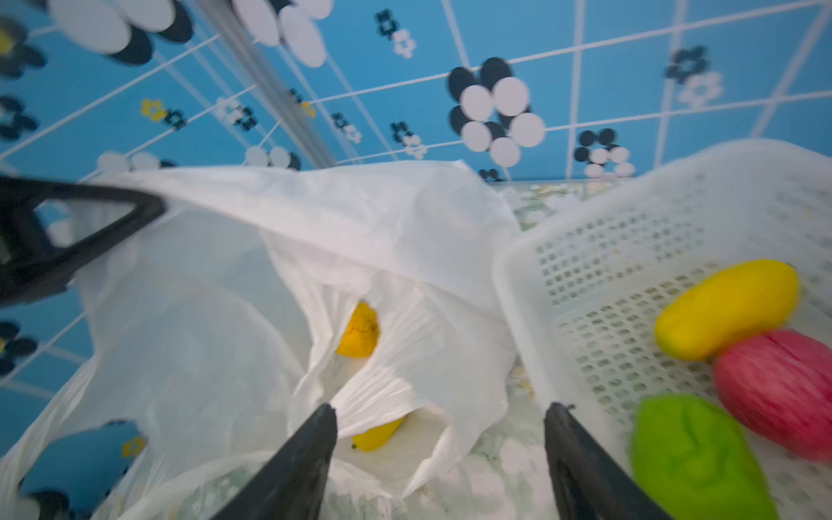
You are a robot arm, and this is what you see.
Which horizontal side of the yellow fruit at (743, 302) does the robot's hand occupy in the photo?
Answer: left
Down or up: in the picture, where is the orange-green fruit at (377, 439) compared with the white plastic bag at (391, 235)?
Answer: down
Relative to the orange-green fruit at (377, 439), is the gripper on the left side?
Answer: No.
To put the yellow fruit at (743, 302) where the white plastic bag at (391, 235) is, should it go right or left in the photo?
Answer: left
